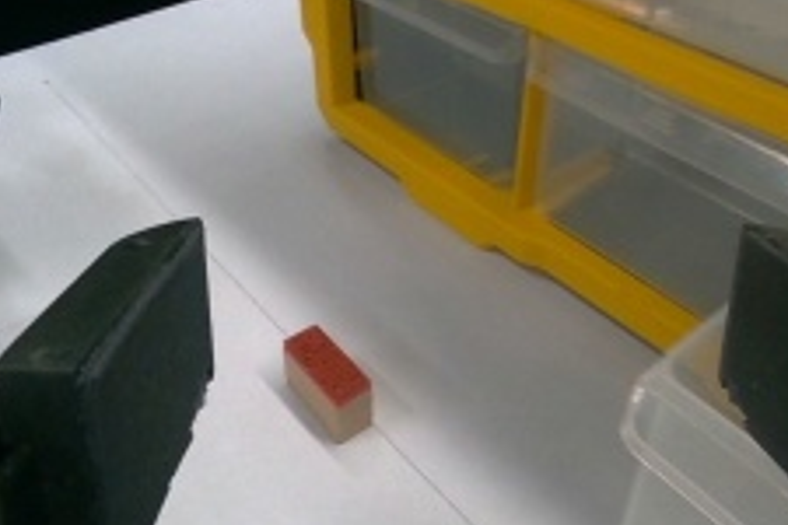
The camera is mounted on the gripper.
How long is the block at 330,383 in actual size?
It measures roughly 4.2 centimetres.

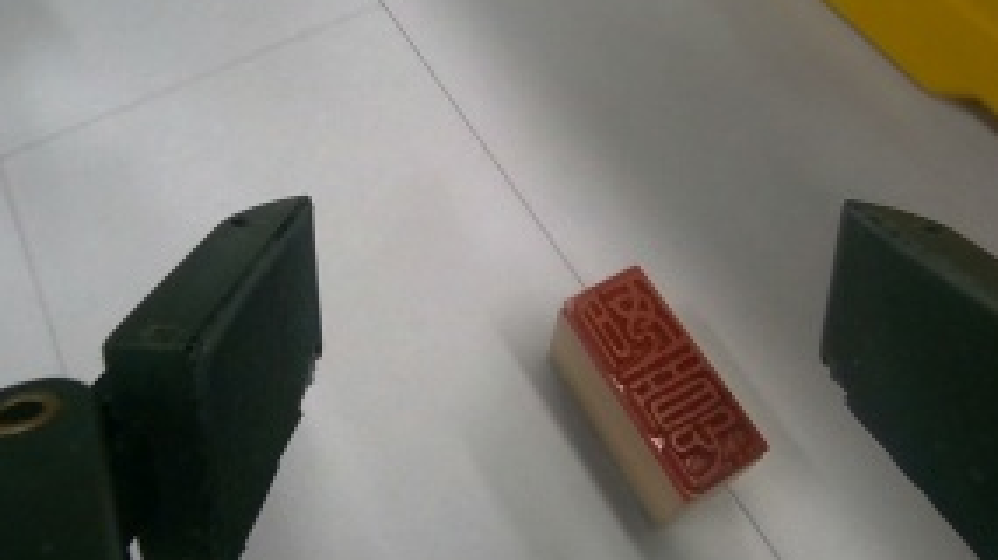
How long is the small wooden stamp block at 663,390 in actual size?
It measures roughly 3.4 centimetres.

